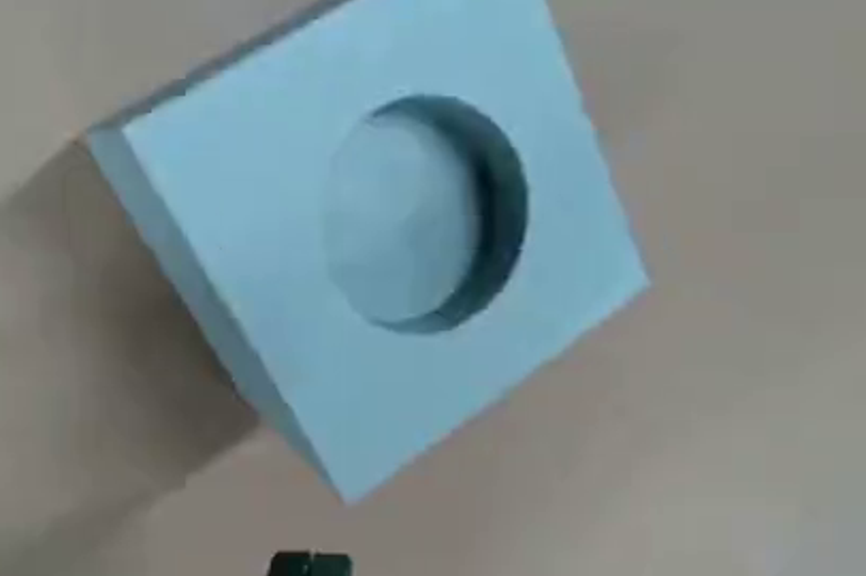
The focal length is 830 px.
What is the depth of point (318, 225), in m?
0.166
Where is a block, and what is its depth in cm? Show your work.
Pixel: (378, 205)
Edges: (295, 22), (498, 394)
Size in the image = √((498 − 295)² + (394 − 22)²) = 424 px
Physical size ≈ 9.1 cm
Depth = focal length × physical size / size in the image = 830 × 9.1 / 424 = 17.8 cm
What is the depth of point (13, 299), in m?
0.222
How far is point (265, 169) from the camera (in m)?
0.159
